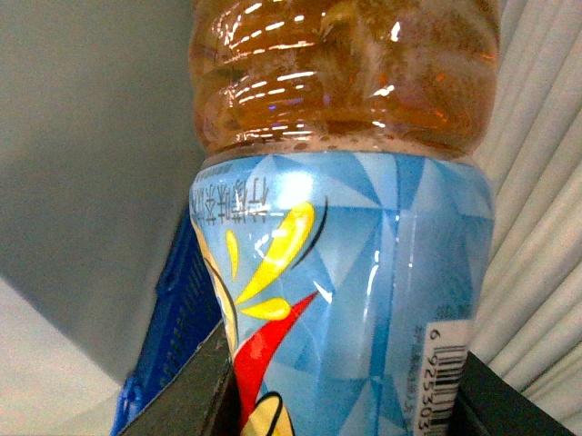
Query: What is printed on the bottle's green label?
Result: The label is actually light blue, and it has yellow, red and black shapes and some lettering on it.
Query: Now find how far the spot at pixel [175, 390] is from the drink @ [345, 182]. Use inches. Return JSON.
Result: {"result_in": 1.9}
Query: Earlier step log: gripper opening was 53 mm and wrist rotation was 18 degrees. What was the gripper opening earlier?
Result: The gripper opening was 53 mm.
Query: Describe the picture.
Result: A close-up shows a plastic bottle of amber-brown liquid with a light blue label between dark gripper fingers, with something blue behind it and pale, ridged material on the right.
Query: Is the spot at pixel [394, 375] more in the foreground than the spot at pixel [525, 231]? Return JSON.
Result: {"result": true}
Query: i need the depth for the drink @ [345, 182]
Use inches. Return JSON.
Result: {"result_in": 2.3}
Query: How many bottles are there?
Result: There is one bottle.
